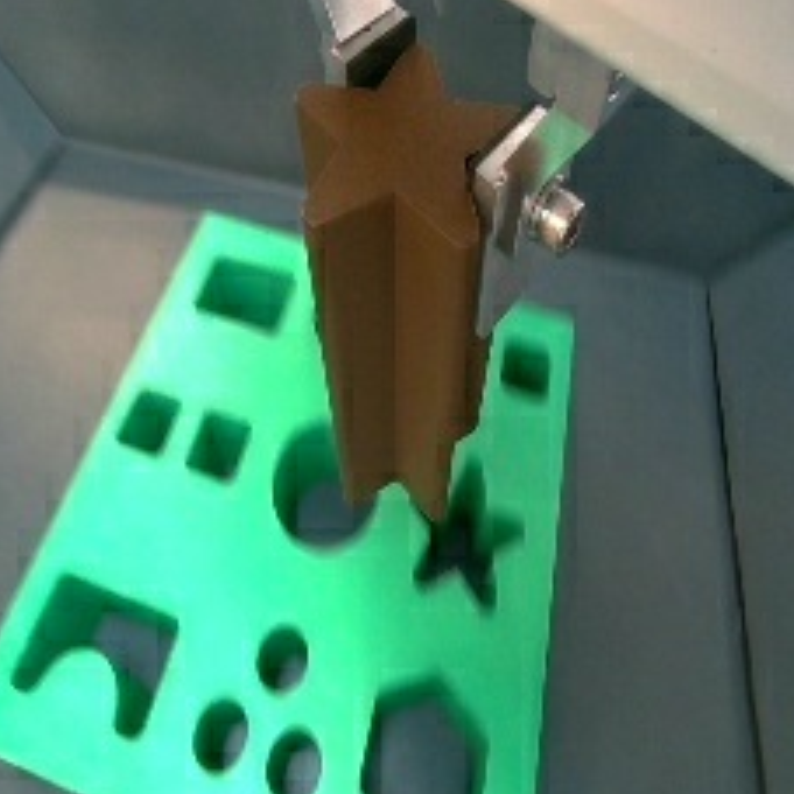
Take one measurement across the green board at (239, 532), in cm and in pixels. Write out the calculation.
True size ≈ 23.4 cm
Edge pixels: (70, 483), (546, 623)
Apparent size = sqrt((546 - 70)^2 + (623 - 483)^2) = 496 px
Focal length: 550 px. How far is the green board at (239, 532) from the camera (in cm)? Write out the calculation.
Distance = focal length * true size / apparent size = 550 * 23.4 / 496 = 25.9 cm
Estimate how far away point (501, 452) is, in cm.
28.3
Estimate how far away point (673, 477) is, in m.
0.34
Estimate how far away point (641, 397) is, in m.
0.36
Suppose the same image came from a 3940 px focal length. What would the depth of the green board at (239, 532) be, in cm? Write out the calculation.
Distance = focal length * true size / apparent size = 3940 * 23.4 / 496 = 185.9 cm
